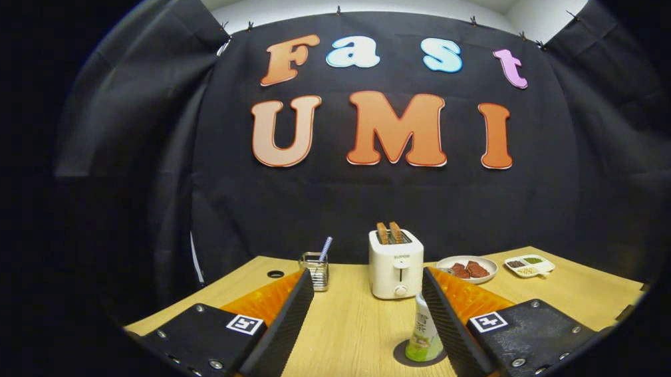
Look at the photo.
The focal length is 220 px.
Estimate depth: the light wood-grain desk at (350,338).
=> It's roughly 11.8 inches from the lens.
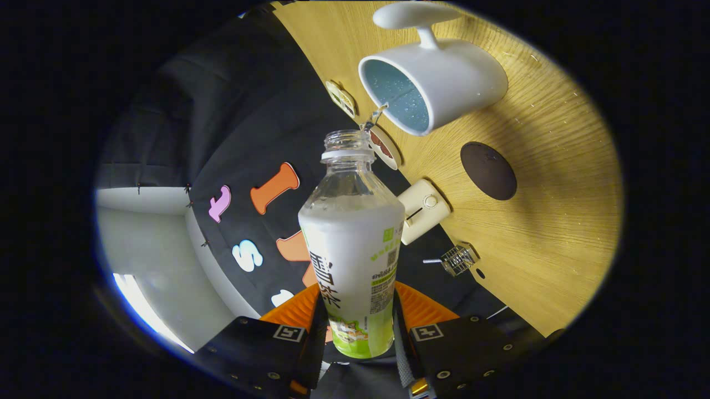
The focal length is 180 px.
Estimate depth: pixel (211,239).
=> It's roughly 36.6 inches from the lens.
